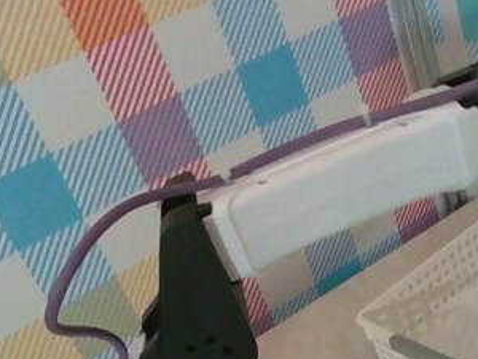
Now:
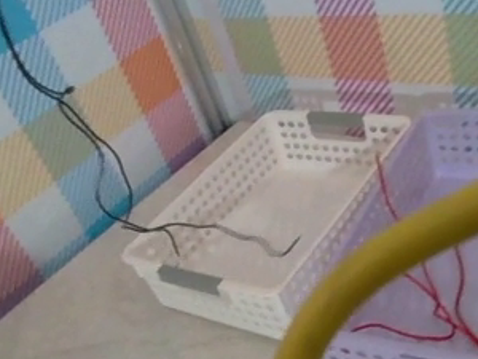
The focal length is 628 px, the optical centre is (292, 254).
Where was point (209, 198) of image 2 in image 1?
[443, 274]
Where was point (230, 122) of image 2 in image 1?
[466, 198]
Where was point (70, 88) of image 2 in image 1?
hidden
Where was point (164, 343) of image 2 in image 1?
out of view
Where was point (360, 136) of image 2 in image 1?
out of view
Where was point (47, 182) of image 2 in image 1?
hidden
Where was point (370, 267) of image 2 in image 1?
moved
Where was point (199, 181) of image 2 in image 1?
[437, 256]
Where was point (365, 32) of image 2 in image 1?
out of view
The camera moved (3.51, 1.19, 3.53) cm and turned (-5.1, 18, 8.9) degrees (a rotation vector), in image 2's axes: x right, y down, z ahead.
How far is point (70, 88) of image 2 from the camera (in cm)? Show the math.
Match in image 1: hidden, so can't triangulate
Depth ~ 84.2 cm
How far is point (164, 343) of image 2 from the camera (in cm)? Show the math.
Match in image 1: out of view, so can't triangulate
Depth ~ 65.6 cm
